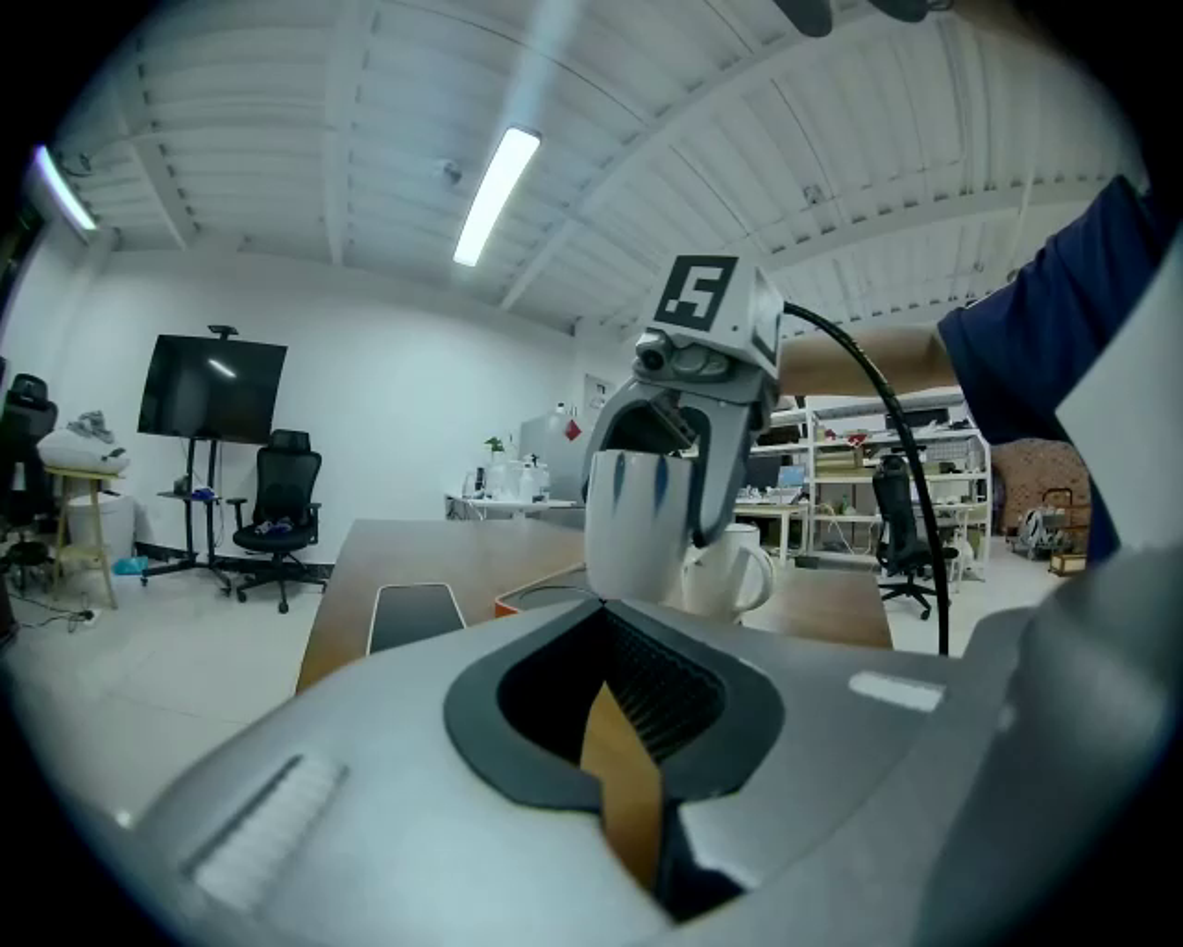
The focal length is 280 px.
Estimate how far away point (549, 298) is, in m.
2.979
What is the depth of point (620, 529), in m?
0.157
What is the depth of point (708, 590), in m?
0.233
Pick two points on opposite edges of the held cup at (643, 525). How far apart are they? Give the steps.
Actual span: about 6.3 cm
Endpoints: (585, 521), (688, 529)
Span in the image = sqrt((688 - 585)^2 + (529 - 521)^2) = 103 px
